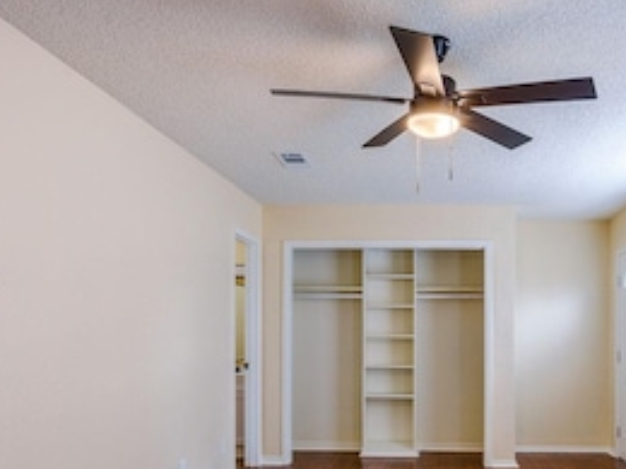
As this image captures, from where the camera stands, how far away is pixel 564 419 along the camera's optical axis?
5353 mm

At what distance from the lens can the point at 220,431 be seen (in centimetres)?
445

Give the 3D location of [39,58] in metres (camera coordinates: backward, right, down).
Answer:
(-2.84, -1.08, -0.68)

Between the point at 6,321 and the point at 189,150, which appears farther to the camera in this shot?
the point at 189,150

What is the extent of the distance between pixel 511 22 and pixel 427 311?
13.0 feet

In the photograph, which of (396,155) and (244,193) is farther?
(244,193)

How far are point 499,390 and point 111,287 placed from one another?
3443 mm

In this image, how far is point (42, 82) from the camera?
2841mm

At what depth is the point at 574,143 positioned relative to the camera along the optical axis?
344cm

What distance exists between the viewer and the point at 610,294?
17.8ft

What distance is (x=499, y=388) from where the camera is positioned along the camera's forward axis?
493cm

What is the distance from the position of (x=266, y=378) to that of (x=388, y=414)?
1.36 meters

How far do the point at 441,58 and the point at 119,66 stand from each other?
57.7 inches

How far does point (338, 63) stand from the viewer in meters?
2.71

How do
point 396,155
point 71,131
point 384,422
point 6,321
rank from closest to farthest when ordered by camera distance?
point 6,321 → point 71,131 → point 396,155 → point 384,422

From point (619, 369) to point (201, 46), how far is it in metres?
4.74

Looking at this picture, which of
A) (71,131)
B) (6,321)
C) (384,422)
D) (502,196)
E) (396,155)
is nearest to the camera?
(6,321)

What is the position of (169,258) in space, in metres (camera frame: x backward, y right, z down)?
(-3.86, -0.84, 0.20)

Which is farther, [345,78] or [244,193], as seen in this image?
[244,193]

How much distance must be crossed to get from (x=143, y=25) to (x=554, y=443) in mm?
5135

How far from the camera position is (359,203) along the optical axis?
5.43 metres

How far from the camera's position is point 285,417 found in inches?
212

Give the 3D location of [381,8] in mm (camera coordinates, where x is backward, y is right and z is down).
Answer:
(-2265, 288, -808)
